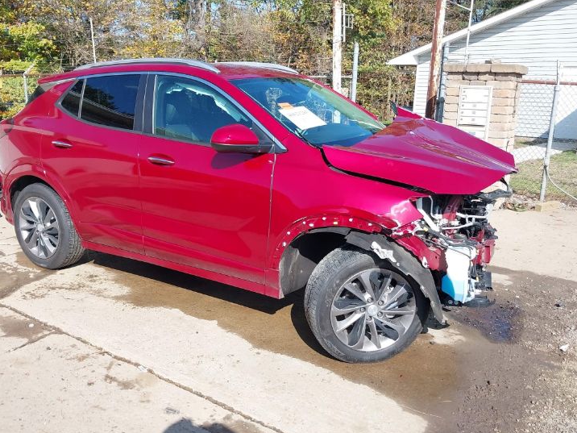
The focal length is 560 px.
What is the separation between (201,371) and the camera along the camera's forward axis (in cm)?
359

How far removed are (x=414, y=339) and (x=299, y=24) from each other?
60.2 ft

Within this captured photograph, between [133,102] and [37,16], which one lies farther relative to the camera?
[37,16]

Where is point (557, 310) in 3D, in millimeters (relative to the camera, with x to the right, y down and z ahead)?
(2203, 766, 4660)

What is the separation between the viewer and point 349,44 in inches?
870

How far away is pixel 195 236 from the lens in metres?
4.09

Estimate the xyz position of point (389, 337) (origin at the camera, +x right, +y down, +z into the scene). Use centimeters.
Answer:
(66, 79, 370)

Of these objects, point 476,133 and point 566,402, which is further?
point 476,133

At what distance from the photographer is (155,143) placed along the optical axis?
4199 millimetres

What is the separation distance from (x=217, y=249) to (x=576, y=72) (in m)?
17.8

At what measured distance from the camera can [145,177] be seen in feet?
13.9

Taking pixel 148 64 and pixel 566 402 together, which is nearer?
pixel 566 402

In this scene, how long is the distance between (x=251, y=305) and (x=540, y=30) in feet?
61.5

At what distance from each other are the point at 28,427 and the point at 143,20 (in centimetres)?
1794

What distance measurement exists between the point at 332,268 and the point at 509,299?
83.5 inches

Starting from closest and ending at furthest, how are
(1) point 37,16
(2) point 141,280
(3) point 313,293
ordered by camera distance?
(3) point 313,293 < (2) point 141,280 < (1) point 37,16

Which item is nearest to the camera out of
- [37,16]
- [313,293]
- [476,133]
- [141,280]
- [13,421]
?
[13,421]

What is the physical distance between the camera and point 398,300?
11.9ft

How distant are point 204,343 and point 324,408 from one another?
111 centimetres

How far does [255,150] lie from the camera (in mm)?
3675

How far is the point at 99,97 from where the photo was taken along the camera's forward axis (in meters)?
4.67

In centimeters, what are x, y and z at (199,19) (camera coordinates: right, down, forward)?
(-398, -877, 2486)

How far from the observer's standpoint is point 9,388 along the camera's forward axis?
3.35 meters
